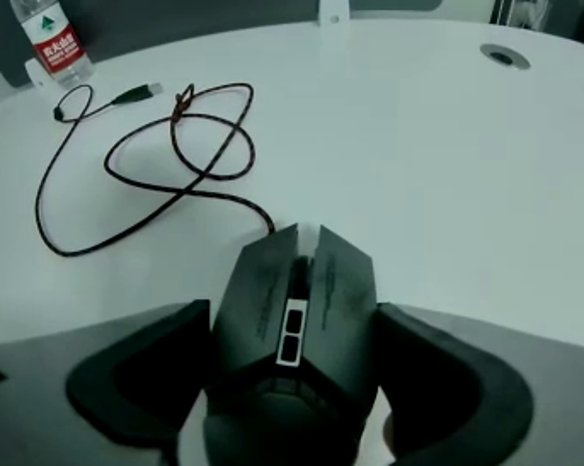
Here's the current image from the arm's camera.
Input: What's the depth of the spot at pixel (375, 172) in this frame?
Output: The depth is 6.0 inches.
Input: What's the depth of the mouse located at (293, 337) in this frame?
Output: The depth is 3.8 inches.
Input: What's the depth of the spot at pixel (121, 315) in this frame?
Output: The depth is 4.9 inches.
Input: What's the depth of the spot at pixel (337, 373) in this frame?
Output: The depth is 3.3 inches.
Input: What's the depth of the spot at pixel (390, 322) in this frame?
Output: The depth is 3.7 inches.
